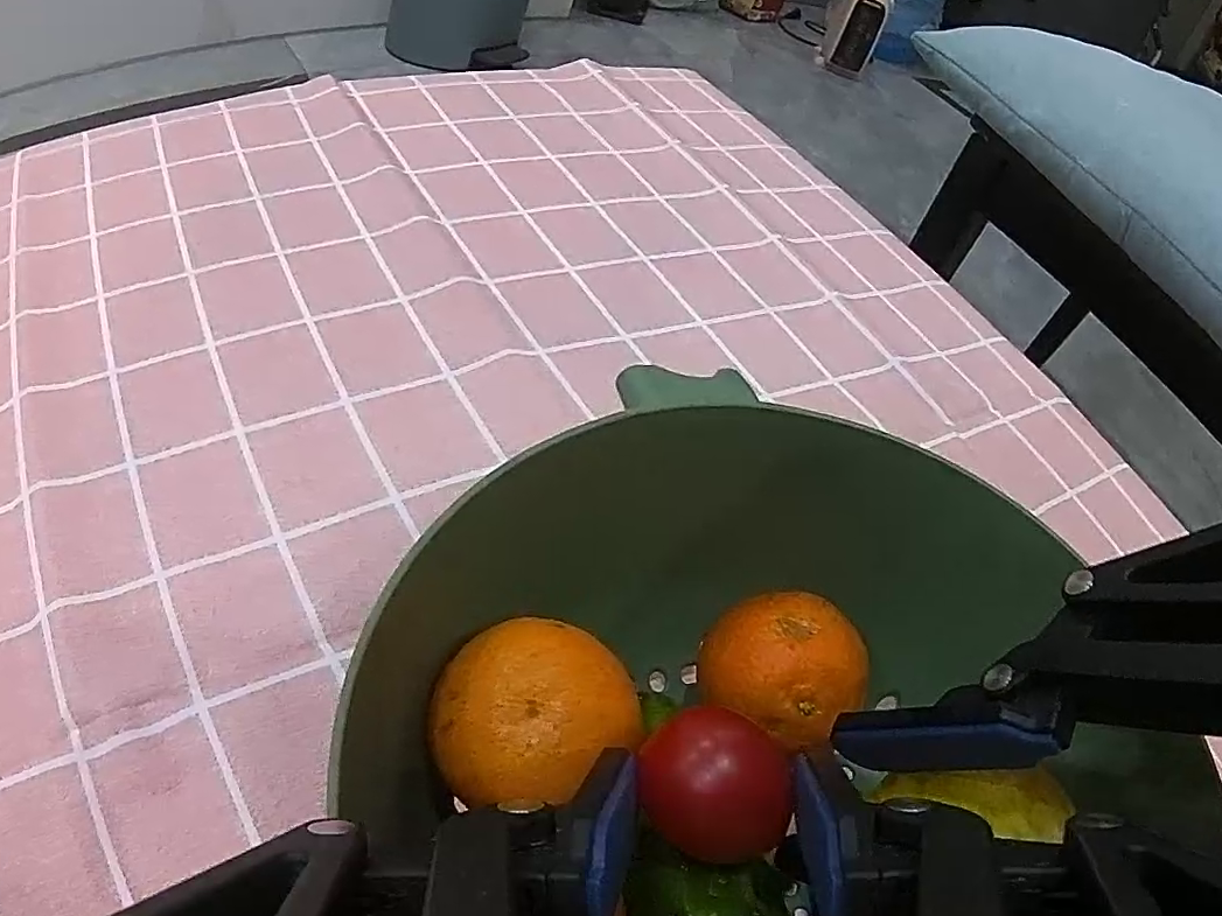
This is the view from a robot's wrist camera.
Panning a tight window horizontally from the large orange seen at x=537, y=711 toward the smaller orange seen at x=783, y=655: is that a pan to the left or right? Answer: right
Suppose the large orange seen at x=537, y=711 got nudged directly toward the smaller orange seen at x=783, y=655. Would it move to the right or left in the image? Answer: right
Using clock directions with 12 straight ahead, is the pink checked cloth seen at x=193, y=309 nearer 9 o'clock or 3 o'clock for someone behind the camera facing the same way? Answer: 9 o'clock
